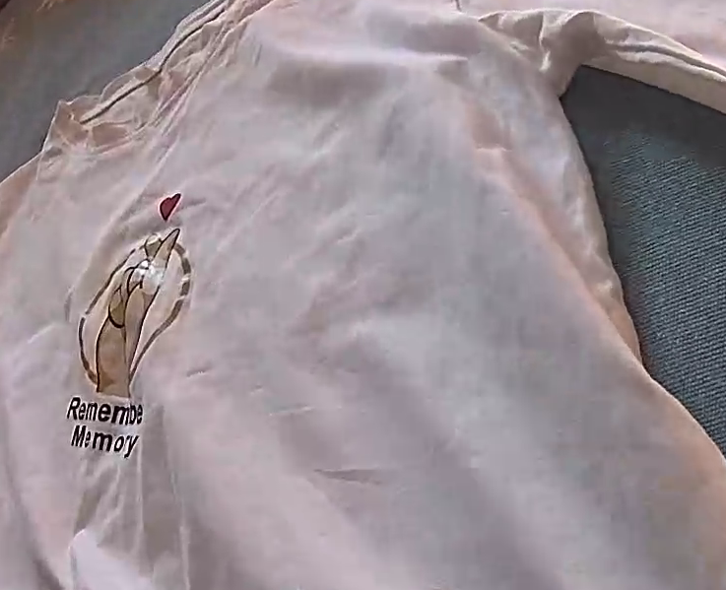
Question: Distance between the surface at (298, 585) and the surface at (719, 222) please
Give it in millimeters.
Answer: roughly 171mm

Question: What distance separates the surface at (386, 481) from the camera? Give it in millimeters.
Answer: roughly 221mm

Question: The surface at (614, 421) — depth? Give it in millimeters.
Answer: roughly 190mm

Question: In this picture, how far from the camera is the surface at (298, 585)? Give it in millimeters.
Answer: roughly 219mm

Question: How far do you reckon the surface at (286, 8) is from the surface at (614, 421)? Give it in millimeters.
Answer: roughly 302mm

